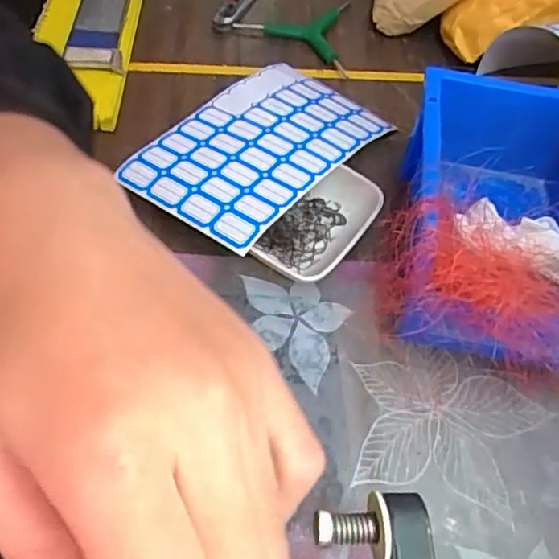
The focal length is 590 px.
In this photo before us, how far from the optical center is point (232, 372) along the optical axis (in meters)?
0.16

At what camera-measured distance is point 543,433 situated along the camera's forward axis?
13.77 inches

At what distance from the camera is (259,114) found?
0.44m

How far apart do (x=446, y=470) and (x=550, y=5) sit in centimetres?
37.8

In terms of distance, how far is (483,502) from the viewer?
0.33 metres

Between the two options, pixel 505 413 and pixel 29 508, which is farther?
pixel 505 413

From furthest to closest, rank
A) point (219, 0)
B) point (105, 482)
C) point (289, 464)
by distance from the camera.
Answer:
point (219, 0)
point (289, 464)
point (105, 482)

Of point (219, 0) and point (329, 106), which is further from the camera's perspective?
point (219, 0)

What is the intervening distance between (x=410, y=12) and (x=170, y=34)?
0.22 meters

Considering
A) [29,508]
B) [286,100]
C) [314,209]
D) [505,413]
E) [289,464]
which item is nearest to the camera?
[29,508]

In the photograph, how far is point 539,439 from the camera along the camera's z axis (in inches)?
13.70

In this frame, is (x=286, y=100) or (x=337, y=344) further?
(x=286, y=100)

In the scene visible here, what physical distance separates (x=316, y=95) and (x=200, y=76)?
0.10 meters

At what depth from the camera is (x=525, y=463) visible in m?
0.34

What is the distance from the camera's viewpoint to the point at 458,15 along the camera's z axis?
501 mm

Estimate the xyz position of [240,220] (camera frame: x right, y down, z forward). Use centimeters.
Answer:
(-2.4, -3.8, 36.7)

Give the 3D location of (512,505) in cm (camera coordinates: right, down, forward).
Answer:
(11.8, 11.1, 32.8)

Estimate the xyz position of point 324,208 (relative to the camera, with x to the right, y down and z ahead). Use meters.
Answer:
(0.031, -0.051, 0.412)

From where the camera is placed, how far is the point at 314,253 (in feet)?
1.29

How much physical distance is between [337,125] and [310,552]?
28.0 cm

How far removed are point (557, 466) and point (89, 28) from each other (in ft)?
1.50

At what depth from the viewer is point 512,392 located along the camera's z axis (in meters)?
0.36

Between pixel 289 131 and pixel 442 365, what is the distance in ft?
0.63
